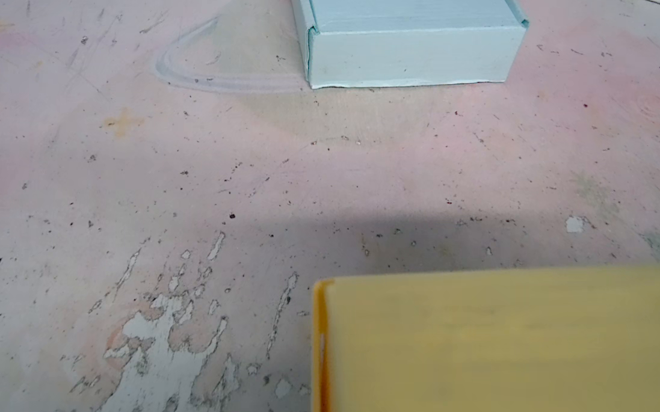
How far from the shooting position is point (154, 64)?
0.941 ft

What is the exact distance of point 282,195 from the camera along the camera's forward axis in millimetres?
241

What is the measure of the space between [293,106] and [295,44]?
0.200 ft

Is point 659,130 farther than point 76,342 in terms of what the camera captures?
Yes

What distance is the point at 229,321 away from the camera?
20.2 centimetres

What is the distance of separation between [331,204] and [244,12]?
18.3 cm

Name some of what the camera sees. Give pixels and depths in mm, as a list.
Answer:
- folded light-blue box (407, 13): 274 mm

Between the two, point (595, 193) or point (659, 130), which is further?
point (659, 130)

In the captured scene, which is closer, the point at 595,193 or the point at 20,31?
the point at 595,193

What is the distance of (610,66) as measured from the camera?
334 millimetres

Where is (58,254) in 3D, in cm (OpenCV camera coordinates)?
(-14.3, 2.3, 21.1)

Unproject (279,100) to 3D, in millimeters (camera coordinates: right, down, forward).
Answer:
(-36, -68, 280)

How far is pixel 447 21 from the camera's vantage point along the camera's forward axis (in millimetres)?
274

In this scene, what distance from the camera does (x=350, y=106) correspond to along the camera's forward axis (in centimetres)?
28.3

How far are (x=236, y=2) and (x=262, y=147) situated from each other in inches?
5.83

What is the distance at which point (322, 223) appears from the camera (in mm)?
234

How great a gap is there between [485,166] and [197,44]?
0.223 m

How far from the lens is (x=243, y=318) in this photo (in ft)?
0.668
